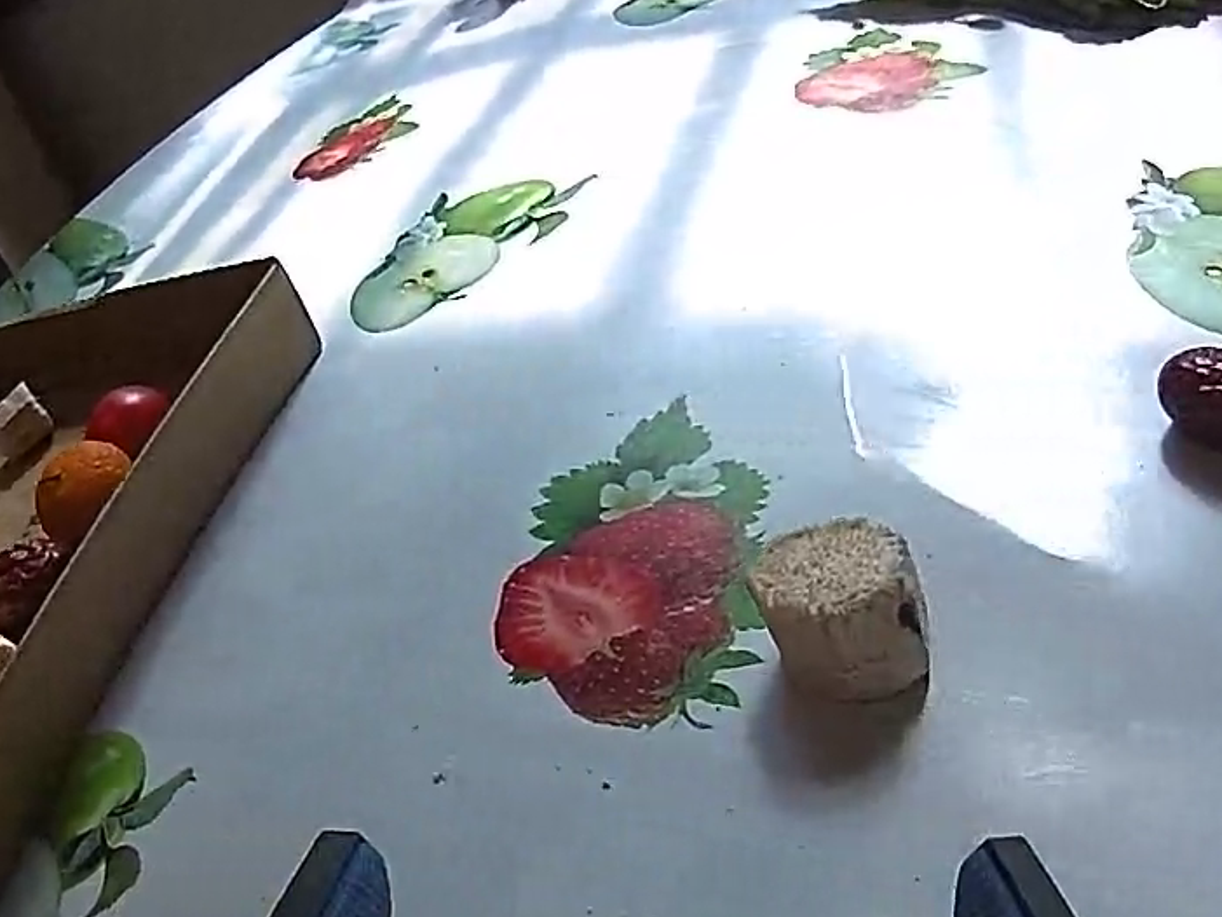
[request] If the two objects were actually the same size, which would look smaller in the image, the beige chunk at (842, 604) or the orange at (88, 471)?
[reply] the orange
[request] Is more or less of the orange at (88, 471) found on the photo's left half than on its right half?
[reply] more
[request] Approaching the orange at (88, 471) to sweep it apart from the beige chunk: come at it from the left or right, in camera terms?
[reply] right
